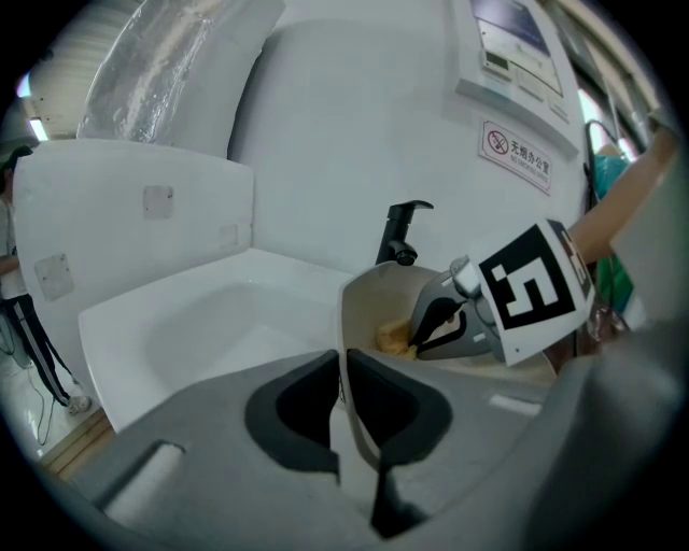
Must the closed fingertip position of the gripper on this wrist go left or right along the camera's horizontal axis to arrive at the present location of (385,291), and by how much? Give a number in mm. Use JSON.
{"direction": "right", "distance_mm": 48}

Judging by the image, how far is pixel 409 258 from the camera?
7.85 inches

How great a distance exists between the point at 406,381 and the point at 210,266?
0.39 meters

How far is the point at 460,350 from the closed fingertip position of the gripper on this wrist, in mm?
122

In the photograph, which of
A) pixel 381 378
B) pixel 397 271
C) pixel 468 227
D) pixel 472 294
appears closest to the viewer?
pixel 381 378

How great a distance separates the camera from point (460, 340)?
0.14 m

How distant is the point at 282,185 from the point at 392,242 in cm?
32.7

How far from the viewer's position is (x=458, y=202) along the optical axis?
1.018ft

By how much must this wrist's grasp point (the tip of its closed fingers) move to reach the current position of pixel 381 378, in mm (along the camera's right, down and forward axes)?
(11, 0, -38)

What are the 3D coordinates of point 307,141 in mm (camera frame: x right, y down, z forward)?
(-88, -328, 337)

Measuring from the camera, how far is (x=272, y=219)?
409 mm

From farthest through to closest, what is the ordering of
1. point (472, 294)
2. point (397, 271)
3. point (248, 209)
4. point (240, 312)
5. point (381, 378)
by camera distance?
1. point (248, 209)
2. point (240, 312)
3. point (397, 271)
4. point (472, 294)
5. point (381, 378)

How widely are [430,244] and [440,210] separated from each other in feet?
0.27

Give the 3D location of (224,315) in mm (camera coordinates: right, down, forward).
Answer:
(-198, 73, 233)

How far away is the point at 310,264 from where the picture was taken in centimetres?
40.3

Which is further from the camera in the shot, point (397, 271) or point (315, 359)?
point (397, 271)

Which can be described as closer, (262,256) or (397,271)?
(397,271)

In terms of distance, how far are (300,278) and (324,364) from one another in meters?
0.26

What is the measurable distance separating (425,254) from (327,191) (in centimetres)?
27.8

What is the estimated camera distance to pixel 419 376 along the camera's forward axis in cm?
6.7

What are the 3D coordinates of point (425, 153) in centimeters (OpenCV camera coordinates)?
(18.8, -27.0, 29.6)

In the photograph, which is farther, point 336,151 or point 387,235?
point 336,151

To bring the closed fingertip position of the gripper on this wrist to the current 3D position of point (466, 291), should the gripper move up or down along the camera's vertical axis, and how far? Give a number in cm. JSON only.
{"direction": "up", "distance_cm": 3.7}

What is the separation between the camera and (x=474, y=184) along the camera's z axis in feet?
0.95

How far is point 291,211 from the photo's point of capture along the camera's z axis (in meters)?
0.39

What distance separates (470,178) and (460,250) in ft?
0.57

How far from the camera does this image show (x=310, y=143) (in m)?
0.34
